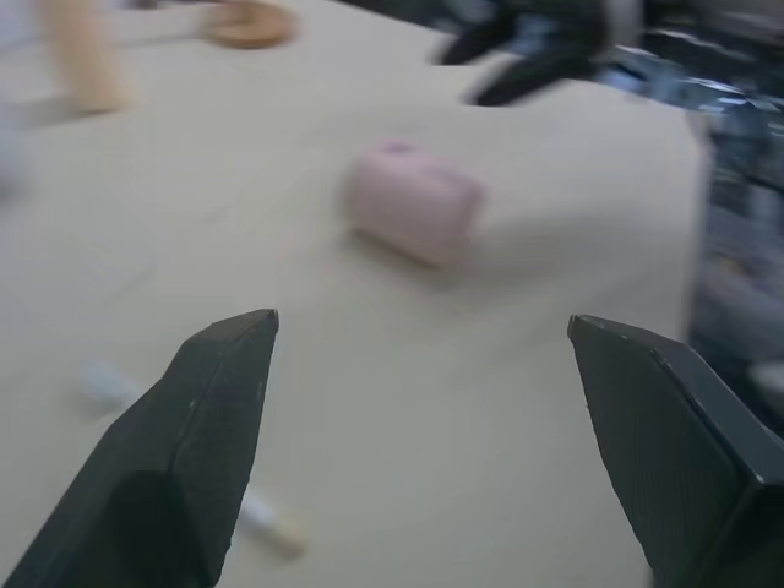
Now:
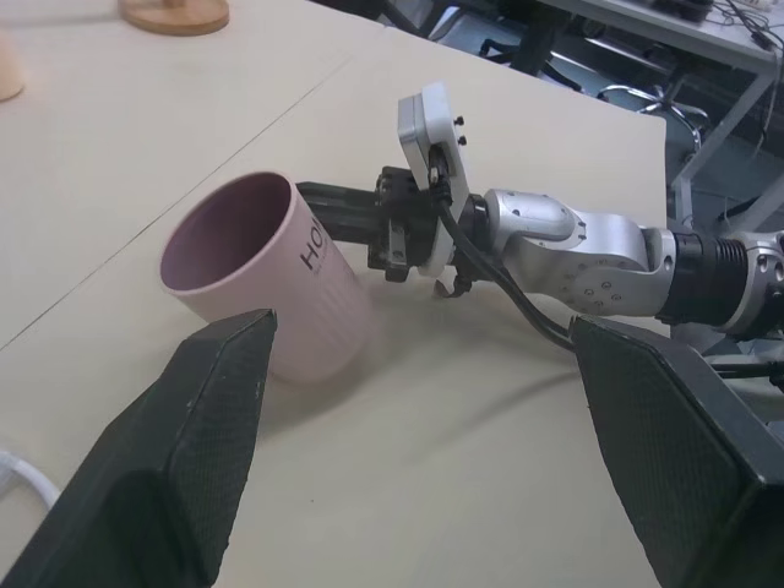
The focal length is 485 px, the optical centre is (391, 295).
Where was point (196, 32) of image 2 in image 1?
[264, 45]
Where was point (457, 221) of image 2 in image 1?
moved
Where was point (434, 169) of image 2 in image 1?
moved
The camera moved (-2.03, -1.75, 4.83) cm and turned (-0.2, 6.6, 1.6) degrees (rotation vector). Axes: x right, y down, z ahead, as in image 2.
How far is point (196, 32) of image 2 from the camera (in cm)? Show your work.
Match in image 1: (264, 45)
Lens distortion: small
Without the rotation = (264, 45) rotated by (0.2, -6.6, -1.6) degrees = (194, 38)
Disparity in y = 38 - 32 = 6 px, too small to triangulate
Estimated depth ~ 58.7 cm
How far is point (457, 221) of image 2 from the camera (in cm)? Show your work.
Match in image 1: it moved, so can't triangulate
Estimated depth ~ 27.8 cm
